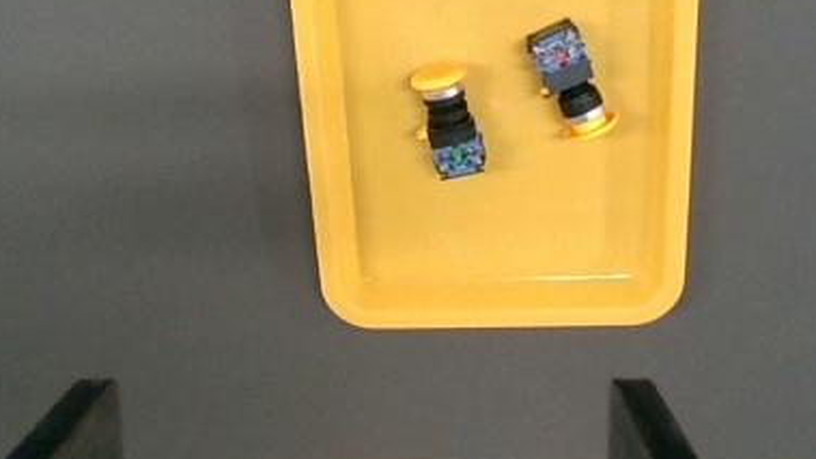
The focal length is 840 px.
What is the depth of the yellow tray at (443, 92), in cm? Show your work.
Physical size ≈ 26.3 cm
Opposite edges: (303, 95), (692, 88)
Size in the image = sqrt((692 - 303)^2 + (95 - 88)^2) = 389 px
Distance from the camera = focal length * physical size / size in the image = 840 * 26.3 / 389 = 56.8 cm
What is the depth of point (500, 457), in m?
0.691
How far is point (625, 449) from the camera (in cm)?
13.7
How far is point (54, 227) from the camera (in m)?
0.657
